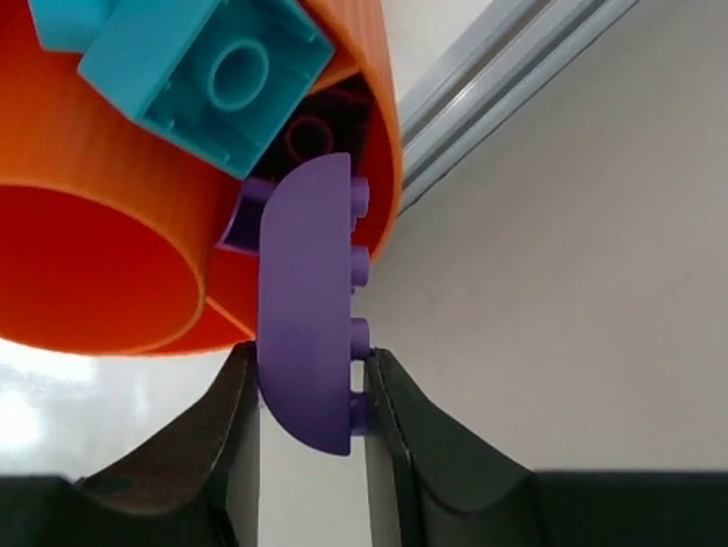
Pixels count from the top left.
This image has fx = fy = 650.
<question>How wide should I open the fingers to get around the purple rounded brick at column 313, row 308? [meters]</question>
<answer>0.018 m.</answer>
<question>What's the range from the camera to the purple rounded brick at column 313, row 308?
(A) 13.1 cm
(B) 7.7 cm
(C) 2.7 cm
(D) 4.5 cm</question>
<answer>(A)</answer>
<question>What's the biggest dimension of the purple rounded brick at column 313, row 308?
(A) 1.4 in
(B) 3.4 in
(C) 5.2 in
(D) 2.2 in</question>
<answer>(D)</answer>
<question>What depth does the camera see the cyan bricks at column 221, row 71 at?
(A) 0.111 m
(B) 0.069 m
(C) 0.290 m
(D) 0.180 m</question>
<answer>(A)</answer>
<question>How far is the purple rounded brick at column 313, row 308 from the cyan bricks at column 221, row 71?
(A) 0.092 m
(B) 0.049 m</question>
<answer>(B)</answer>
